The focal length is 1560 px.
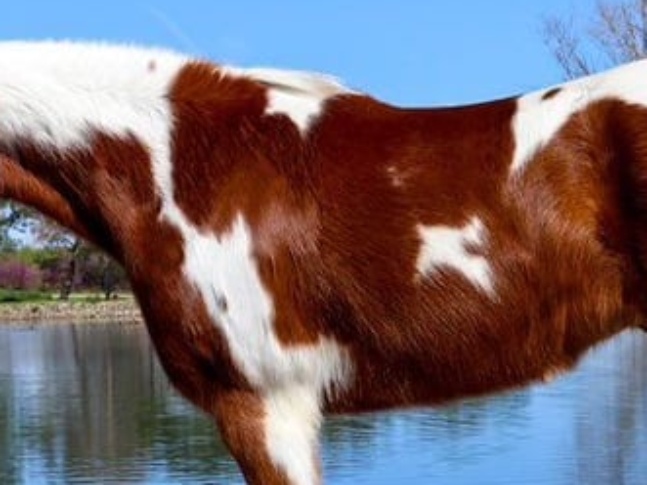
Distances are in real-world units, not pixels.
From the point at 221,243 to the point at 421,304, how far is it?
65cm

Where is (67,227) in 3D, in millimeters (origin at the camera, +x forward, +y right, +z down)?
(5310, -864, -50)

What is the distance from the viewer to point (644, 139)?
14.7ft

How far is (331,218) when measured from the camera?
479 cm

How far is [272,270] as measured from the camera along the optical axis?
4.80 m

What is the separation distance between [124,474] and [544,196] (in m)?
11.3

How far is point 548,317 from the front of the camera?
4.65 metres

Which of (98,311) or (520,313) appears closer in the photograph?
(520,313)

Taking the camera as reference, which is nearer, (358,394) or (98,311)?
(358,394)

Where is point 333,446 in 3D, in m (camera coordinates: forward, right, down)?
(16.50, 0.11, 2.16)

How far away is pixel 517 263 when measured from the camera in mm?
4614

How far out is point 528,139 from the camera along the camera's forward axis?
15.2 ft

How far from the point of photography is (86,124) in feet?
16.6

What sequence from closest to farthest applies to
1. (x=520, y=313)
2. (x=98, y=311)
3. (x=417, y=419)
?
(x=520, y=313) < (x=417, y=419) < (x=98, y=311)

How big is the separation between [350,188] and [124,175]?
760 millimetres

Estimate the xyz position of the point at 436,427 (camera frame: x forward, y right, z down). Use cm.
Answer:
(1856, 136, 221)

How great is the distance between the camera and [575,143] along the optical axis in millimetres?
4582

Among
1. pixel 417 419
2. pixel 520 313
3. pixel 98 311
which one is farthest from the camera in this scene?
pixel 98 311

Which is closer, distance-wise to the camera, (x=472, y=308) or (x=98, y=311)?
(x=472, y=308)

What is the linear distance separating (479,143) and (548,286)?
48cm

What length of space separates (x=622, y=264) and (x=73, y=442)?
44.6ft

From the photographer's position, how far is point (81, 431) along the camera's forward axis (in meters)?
18.4

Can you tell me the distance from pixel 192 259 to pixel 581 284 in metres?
1.21
